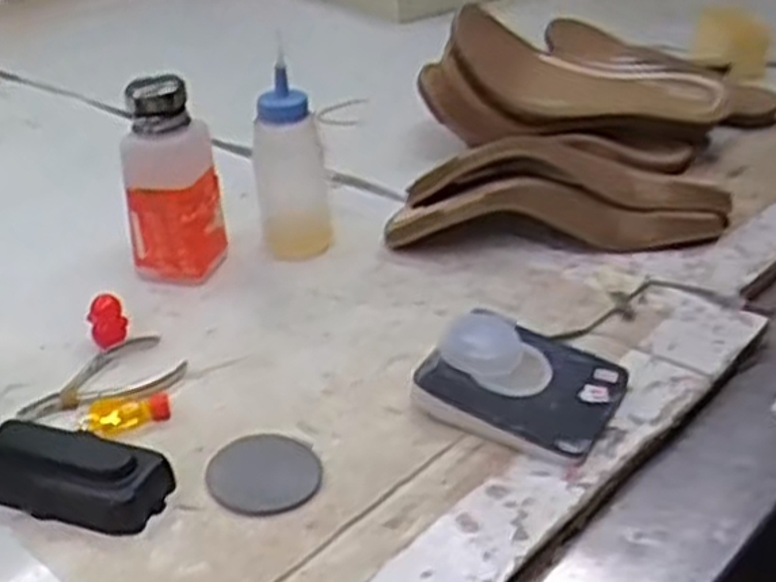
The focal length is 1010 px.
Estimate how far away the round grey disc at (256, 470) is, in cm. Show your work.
Edge pixels: (204, 475), (323, 474)
Actual span ≈ 6.2 cm
Apparent span = √((323 − 204)² + (475 − 474)²) = 119 px
Depth = focal length × actual span / apparent span = 1010 × 6.2 / 119 = 52.6 cm
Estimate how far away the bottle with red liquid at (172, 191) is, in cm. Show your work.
Edge pixels: (158, 75), (185, 284)
Actual span ≈ 14.6 cm
Apparent span = √((185 − 158)² + (284 − 75)²) = 211 px
Depth = focal length × actual span / apparent span = 1010 × 14.6 / 211 = 69.9 cm
